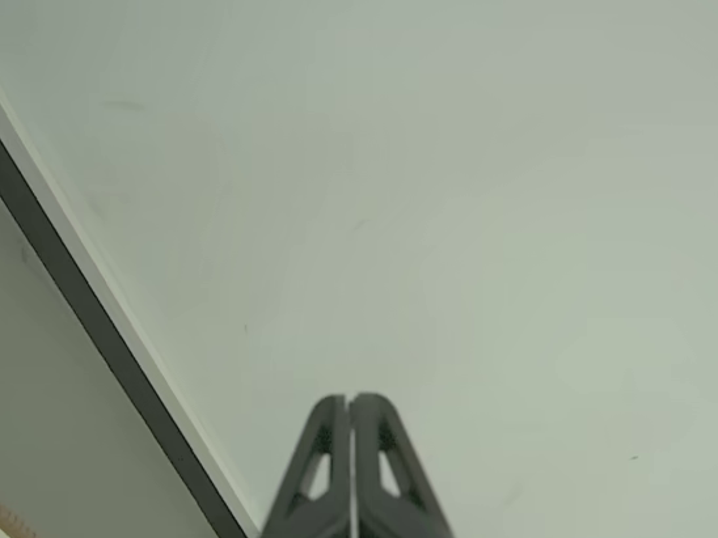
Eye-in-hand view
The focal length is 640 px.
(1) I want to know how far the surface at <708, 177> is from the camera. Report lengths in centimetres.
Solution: It's roughly 67.0 cm from the lens.
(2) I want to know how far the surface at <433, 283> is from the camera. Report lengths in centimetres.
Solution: It's roughly 73.8 cm from the lens.
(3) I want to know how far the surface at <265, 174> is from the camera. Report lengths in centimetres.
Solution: It's roughly 70.8 cm from the lens.
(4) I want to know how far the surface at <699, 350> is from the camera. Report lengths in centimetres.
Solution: It's roughly 74.0 cm from the lens.
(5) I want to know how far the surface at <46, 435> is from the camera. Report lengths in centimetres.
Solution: It's roughly 67.4 cm from the lens.
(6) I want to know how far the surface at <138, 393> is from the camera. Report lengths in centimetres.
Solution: It's roughly 82.1 cm from the lens.
